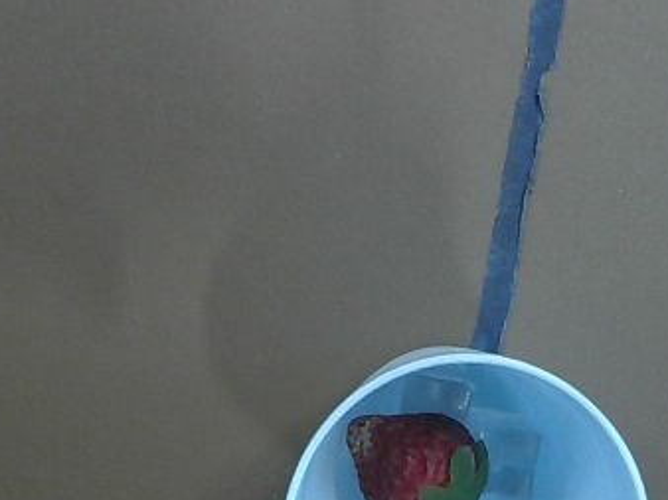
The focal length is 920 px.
depth at the point at 32,222 (inches) ... 11
lens-to-point at 439,76 distance (inches) ... 11
the point at 443,10 distance from lens (inches) ... 11
the point at 483,105 camera depth (inches) ... 11
